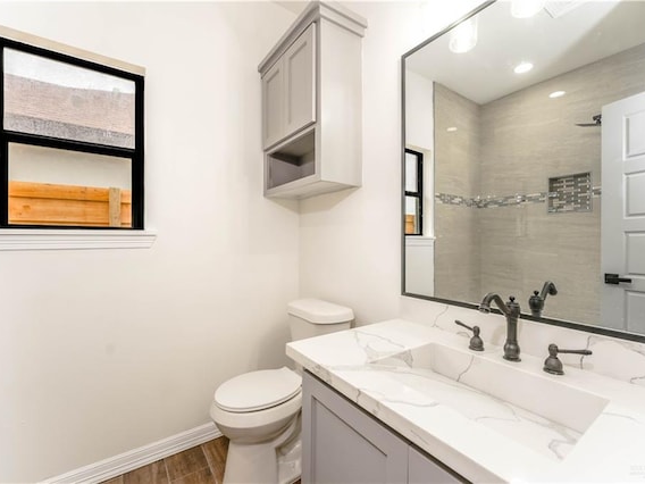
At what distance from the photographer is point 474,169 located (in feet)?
3.80

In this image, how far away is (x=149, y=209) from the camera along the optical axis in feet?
5.47

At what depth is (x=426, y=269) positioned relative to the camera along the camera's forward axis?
1.32m

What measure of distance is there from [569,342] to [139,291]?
189 cm

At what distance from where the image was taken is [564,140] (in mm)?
905

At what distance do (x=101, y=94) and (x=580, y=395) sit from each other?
2327mm

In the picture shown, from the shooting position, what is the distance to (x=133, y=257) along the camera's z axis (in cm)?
162

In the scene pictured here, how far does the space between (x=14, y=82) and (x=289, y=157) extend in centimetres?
139

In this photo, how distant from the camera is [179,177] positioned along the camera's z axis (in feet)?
5.74

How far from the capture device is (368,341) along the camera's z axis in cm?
111

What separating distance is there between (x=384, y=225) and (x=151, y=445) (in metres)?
1.74

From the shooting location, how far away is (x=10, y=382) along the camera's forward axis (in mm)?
1380

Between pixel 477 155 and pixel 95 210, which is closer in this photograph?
pixel 477 155

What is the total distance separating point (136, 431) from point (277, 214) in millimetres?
1468

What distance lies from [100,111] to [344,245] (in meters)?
1.49

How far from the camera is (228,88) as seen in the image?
190 centimetres

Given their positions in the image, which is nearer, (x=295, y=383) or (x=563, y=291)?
(x=563, y=291)

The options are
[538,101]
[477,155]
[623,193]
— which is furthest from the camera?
[477,155]

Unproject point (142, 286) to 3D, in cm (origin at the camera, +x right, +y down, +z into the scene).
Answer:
(-97, 24, 165)

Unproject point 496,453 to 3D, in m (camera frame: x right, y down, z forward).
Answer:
(0.31, 0.37, 0.52)

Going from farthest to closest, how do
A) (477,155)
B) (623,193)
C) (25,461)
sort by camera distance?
(25,461)
(477,155)
(623,193)

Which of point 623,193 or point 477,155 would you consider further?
point 477,155

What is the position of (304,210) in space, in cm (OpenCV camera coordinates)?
(-12, -22, 213)
